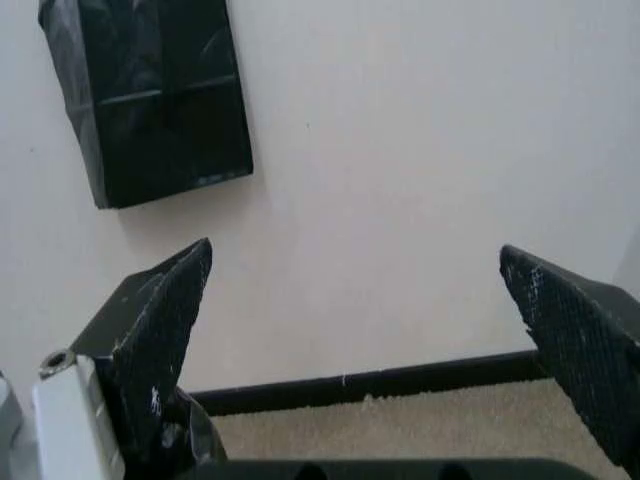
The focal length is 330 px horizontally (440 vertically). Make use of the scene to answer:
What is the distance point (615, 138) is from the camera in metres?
0.51

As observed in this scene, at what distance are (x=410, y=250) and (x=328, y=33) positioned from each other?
0.31 m

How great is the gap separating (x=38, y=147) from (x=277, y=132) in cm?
43.5

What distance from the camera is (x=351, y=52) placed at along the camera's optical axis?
49.4 cm

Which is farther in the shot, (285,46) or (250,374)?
(250,374)

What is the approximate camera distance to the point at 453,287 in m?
0.61

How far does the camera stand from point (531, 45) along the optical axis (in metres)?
0.47

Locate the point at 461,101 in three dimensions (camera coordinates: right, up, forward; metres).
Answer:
(0.228, 0.164, 0.505)

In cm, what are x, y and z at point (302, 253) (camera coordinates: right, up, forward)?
(-2.7, -1.8, 60.7)

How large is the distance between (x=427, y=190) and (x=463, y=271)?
14.2 centimetres

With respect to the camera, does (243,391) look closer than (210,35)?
No

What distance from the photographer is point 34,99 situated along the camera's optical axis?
546mm

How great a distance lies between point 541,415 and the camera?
609 mm

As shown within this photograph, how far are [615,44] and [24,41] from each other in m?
0.91

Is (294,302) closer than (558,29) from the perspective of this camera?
No

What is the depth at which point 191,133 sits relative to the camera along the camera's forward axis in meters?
0.50

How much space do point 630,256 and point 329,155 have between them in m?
0.55

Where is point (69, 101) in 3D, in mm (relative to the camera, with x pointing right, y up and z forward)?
(-390, 165, 504)

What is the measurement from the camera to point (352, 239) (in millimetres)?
591

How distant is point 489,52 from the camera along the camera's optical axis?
1.580 ft

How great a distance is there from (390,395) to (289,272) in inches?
11.88
